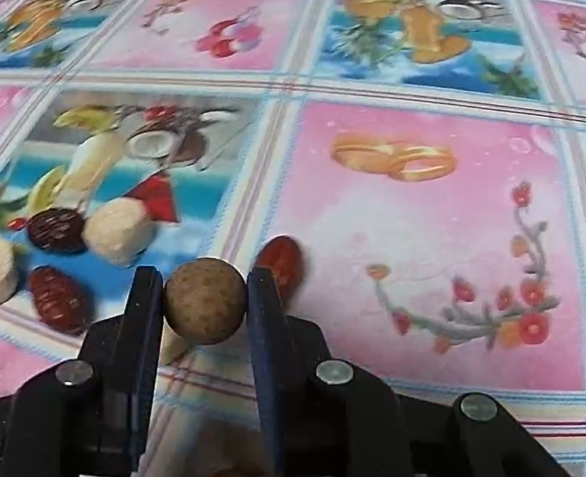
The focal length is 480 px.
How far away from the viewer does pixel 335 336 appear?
0.152 m

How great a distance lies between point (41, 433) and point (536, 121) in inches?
8.99

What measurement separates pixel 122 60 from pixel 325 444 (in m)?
0.258

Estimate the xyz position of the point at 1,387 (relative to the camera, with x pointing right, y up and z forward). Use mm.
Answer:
(-98, -57, 140)

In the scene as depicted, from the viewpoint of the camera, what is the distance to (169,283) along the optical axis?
0.117m

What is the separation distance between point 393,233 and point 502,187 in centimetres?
5.4

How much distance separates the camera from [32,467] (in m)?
0.054

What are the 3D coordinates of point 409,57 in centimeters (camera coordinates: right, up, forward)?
(6.6, 9.5, 24.2)

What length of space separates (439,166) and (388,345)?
0.270ft

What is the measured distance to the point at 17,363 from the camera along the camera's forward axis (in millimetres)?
146

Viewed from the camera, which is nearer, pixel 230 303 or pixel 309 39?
pixel 230 303

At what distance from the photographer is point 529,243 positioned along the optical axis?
167mm

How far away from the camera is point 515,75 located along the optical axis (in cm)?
22.9

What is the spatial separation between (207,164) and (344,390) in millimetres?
143

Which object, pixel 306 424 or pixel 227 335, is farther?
pixel 227 335

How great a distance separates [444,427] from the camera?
79 millimetres

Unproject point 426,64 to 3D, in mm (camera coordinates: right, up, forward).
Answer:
(74, 89, 238)

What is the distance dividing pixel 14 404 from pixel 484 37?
0.287m

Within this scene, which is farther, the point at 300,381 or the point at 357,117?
the point at 357,117

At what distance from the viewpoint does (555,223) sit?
171mm

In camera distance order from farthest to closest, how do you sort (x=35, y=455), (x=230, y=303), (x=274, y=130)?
(x=274, y=130), (x=230, y=303), (x=35, y=455)

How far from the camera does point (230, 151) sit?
0.675 feet

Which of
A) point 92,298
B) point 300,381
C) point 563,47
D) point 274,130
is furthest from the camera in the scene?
point 563,47
